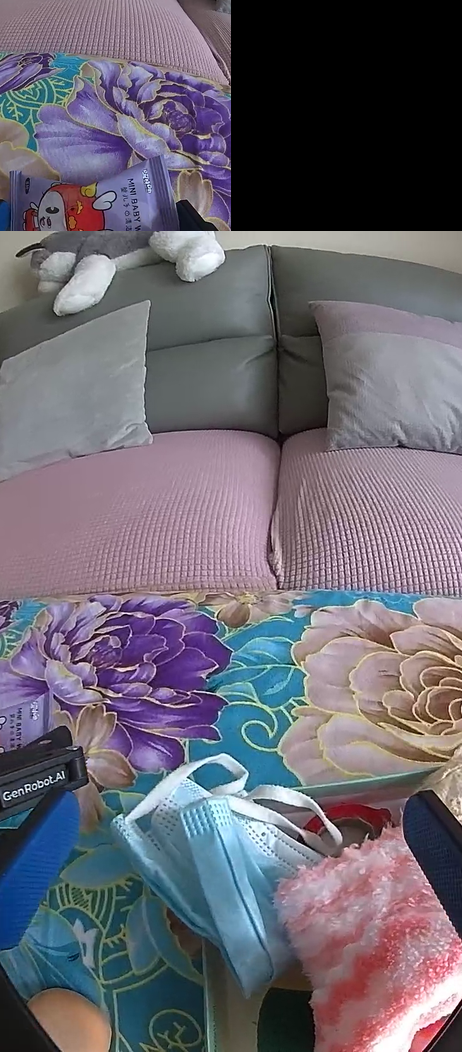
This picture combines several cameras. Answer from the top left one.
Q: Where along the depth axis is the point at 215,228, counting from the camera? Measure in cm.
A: About 7.3 cm.
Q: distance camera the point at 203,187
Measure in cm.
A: Somewhere near 12.2 cm.
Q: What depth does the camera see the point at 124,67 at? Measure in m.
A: Roughly 0.197 m.
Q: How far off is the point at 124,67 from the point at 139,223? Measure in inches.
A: It's about 5.9 in.
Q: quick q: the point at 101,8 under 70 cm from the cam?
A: yep
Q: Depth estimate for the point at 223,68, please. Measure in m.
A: Depth: 0.291 m.
